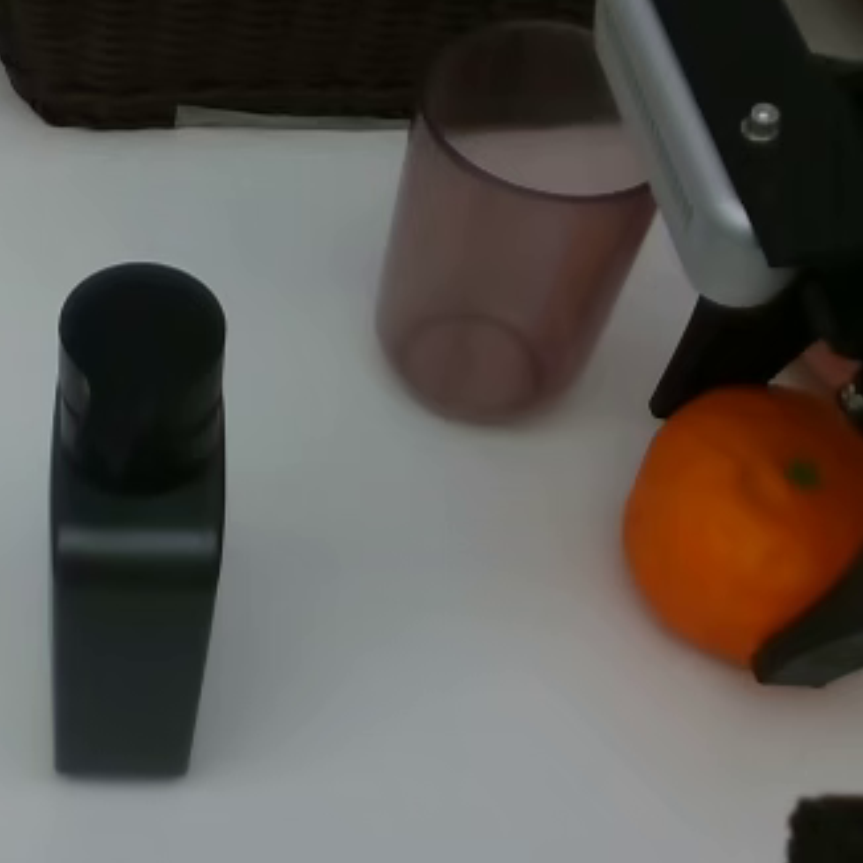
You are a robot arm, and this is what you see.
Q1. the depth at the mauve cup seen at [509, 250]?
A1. Somewhere near 39.9 cm.

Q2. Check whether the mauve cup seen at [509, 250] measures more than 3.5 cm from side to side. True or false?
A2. true

